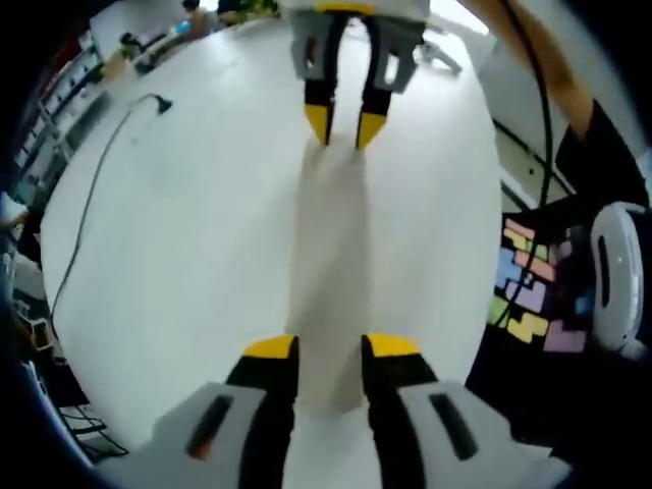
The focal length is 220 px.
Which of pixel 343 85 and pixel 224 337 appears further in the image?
pixel 343 85

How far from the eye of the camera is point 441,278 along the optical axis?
0.18 metres

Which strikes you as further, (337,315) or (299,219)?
(299,219)

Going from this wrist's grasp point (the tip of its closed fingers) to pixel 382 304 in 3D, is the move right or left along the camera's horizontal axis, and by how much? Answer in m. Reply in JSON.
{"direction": "right", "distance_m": 0.043}

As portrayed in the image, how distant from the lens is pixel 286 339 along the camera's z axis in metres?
0.10

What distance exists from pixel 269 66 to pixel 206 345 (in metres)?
0.49

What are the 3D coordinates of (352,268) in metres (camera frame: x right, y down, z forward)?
(0.016, 0.021, 0.167)

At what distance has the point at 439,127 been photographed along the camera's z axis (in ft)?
0.85

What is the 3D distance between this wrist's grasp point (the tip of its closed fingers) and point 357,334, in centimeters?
3.4

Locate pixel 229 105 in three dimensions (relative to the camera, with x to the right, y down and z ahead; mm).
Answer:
(-165, -218, 260)

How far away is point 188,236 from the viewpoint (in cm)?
18.0

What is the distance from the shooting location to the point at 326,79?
0.13 metres

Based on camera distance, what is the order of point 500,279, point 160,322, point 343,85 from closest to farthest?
point 160,322, point 500,279, point 343,85

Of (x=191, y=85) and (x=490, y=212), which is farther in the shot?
(x=191, y=85)

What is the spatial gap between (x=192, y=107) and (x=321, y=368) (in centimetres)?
43.8

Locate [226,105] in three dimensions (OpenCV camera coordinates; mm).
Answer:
(-172, -220, 261)

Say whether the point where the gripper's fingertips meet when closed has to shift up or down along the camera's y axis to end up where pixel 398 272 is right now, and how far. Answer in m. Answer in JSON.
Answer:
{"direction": "up", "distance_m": 0.024}

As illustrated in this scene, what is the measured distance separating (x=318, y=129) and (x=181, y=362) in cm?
24.9

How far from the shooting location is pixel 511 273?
0.20 m

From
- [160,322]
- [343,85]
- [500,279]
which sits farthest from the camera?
[343,85]

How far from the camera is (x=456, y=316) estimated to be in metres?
0.17

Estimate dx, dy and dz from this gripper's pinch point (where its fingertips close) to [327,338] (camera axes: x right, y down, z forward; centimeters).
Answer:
(-0.2, 2.0, 2.0)

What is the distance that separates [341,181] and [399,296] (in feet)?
0.38

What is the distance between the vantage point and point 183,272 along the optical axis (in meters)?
0.17

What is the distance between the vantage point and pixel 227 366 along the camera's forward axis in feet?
0.47

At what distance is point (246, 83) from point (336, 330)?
42.0 cm

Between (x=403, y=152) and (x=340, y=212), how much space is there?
0.405 feet
